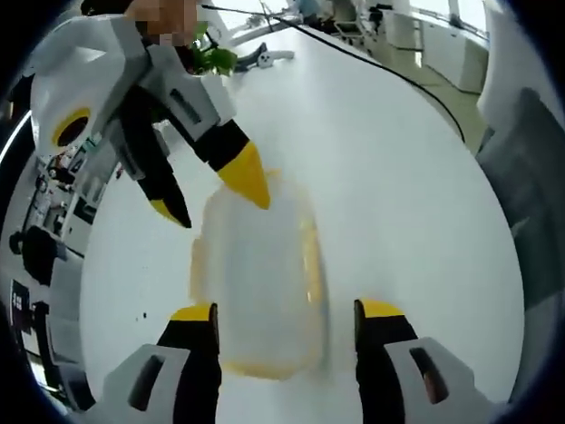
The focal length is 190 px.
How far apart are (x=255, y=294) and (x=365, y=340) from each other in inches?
6.25

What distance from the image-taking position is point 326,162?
0.848ft

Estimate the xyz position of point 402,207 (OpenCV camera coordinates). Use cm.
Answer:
(14.0, -0.6, 19.5)

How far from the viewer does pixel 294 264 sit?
8.17 inches

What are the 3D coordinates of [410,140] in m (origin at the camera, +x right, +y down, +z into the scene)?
(0.193, -0.109, 0.230)

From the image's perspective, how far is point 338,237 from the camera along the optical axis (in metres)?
0.21

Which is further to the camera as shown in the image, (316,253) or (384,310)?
(316,253)

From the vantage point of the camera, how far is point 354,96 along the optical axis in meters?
0.31

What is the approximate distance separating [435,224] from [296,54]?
0.72 metres

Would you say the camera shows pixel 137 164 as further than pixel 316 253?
No

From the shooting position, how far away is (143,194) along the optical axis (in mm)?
401

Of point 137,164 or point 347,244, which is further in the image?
point 347,244

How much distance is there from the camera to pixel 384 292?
163 mm

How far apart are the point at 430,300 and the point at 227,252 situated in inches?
9.86

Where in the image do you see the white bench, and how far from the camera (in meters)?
(398, 177), 0.213 meters

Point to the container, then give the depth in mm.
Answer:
(262,287), 206 mm

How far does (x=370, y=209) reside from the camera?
20.8 centimetres

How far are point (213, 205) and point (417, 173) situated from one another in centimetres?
30.1

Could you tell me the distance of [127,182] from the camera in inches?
19.77
